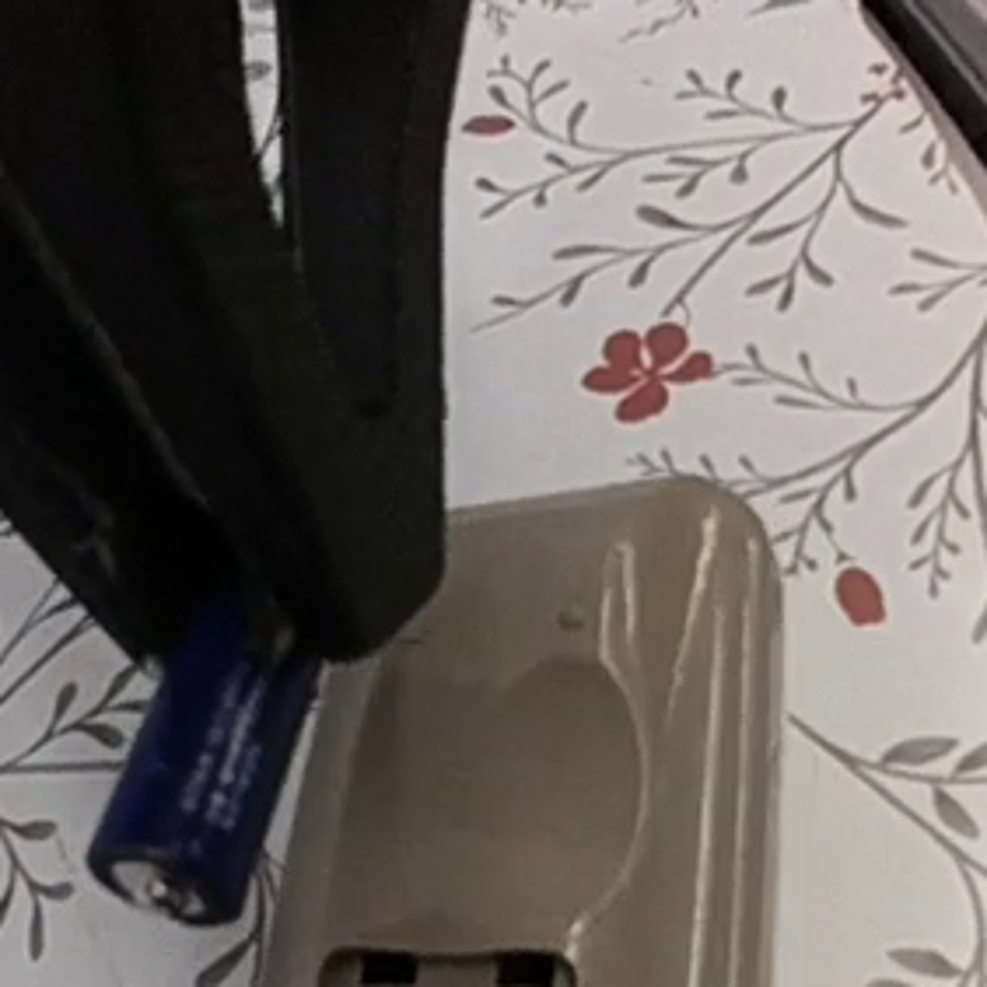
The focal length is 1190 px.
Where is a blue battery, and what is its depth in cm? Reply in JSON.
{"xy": [180, 838], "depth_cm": 6.8}
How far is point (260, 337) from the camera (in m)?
0.063
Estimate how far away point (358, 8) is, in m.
0.077
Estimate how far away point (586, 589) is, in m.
0.107
